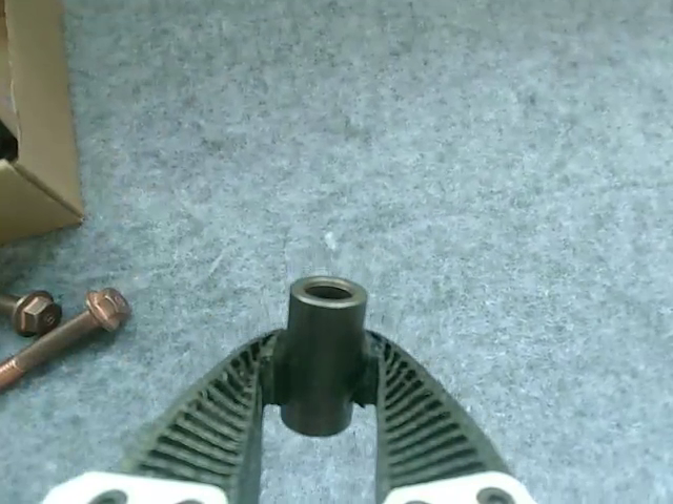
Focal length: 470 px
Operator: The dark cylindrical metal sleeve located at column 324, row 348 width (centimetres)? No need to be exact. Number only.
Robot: 2
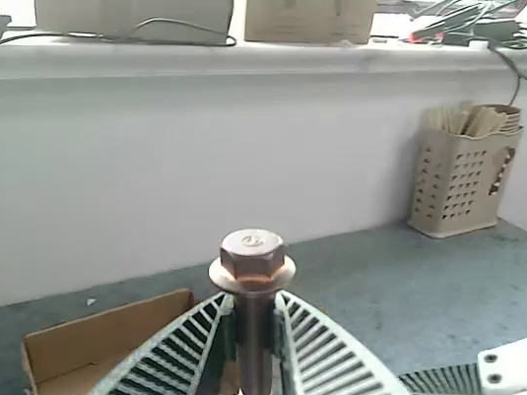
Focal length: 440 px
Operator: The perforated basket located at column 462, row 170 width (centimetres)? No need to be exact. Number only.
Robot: 14
